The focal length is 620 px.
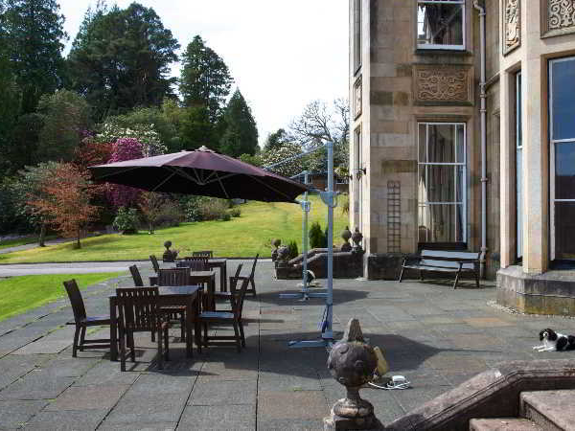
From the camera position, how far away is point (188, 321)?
7.43 meters

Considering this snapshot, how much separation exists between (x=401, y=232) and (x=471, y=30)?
209 inches

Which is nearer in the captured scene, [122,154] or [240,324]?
[240,324]

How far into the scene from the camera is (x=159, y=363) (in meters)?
6.86

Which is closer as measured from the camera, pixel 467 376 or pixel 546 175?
pixel 467 376

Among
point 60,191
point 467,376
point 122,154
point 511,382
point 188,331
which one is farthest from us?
point 122,154

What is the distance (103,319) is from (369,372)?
176 inches

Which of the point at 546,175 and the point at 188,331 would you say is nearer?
the point at 188,331

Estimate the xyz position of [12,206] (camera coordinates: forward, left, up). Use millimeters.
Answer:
(39490, 17043, 566)

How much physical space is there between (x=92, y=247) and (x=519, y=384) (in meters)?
28.8

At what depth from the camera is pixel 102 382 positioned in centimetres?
637

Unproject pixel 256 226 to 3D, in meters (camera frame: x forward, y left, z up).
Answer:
(34.75, 1.72, -0.61)

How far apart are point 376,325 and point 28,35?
57662mm

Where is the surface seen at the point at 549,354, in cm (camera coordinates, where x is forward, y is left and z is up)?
(698, -300, -160)

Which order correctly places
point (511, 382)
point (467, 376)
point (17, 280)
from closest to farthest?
point (511, 382) < point (467, 376) < point (17, 280)

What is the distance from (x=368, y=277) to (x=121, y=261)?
13480 millimetres

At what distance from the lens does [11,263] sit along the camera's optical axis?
87.0 feet

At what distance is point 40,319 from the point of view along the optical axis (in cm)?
1070

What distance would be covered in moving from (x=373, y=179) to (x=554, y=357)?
9016mm

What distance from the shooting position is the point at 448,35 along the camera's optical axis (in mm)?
15834

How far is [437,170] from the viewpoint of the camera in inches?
620

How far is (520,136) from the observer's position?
10.9 m

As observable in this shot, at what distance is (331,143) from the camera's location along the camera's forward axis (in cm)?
767
